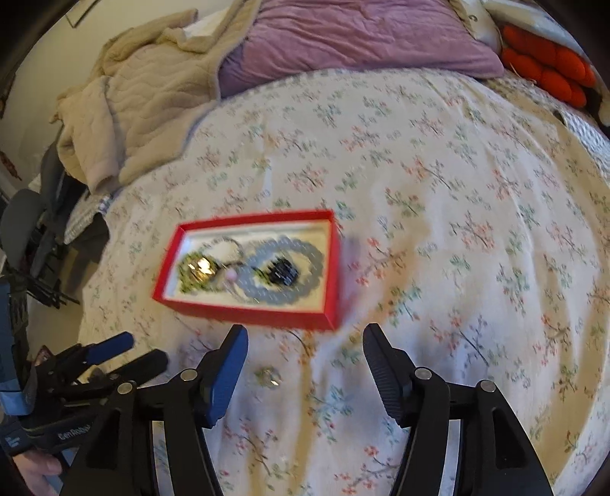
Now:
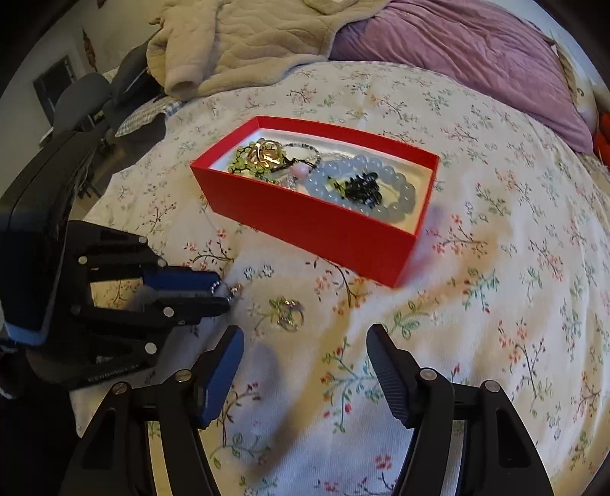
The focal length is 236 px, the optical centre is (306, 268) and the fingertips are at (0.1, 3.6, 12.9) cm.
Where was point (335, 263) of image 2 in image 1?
[285, 327]
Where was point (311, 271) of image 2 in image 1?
[272, 341]
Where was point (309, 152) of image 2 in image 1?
[231, 246]
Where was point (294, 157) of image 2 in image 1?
[222, 260]
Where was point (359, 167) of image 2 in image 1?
[272, 251]
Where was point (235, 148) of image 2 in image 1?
[175, 262]
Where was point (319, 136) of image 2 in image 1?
[234, 227]
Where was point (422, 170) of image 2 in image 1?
[322, 226]
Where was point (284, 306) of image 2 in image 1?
[265, 373]
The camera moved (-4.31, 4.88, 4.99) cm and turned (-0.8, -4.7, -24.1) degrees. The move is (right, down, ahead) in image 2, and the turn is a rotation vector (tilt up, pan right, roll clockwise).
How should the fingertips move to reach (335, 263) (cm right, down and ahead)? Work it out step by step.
Match in image 1: (285, 327)
Lens distortion: small
Without the rotation = (285, 327) rotated by (0.8, 4.7, 24.1) degrees = (283, 314)
Disparity in x = 283 − 335 = -52 px
Pixels from centre = 283 − 306 = -23 px
Depth = (focal length × move right − pixels from centre × move ahead) / disparity = (236 × (-4.31) − (-23) × 4.99) / (-52) = (-1017.16 − (-114.77)) / (-52) = -902.39 / (-52) = 17.4 cm
Right of the camera = (x − centre x) × depth / focal length = (335 − 306) × 17.4 / 236 = 2.1 cm
Down from the camera = (y − centre y) × depth / focal length = (263 − 268) × 17.4 / 236 = -0.4 cm
From the fingertips = (right, down, depth) − fingertips = (2.1, -0.4, 17.4) − (0.1, 3.6, 12.9) = (2.0, -4.0, 4.5) cm
Between the fingers? no
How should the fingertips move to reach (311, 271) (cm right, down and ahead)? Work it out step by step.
Match in image 1: (272, 341)
Lens distortion: small
Without the rotation = (272, 341) rotated by (0.8, 4.7, 24.1) degrees = (265, 321)
Disparity in y = 321 − 271 = 50 px
Pixels from centre = 321 − 268 = 53 px
Depth = (focal length × move down − pixels from centre × move ahead) / disparity = (236 × 4.88 − 53 × 4.99) / 50 = (1151.68 − 264.47) / 50 = 887.21 / 50 = 17.7 cm
Right of the camera = (x − centre x) × depth / focal length = (311 − 306) × 17.7 / 236 = 0.4 cm
Down from the camera = (y − centre y) × depth / focal length = (271 − 268) × 17.7 / 236 = 0.2 cm
From the fingertips = (right, down, depth) − fingertips = (0.4, 0.2, 17.7) − (0.1, 3.6, 12.9) = (0.3, -3.4, 4.8) cm
Between the fingers? no
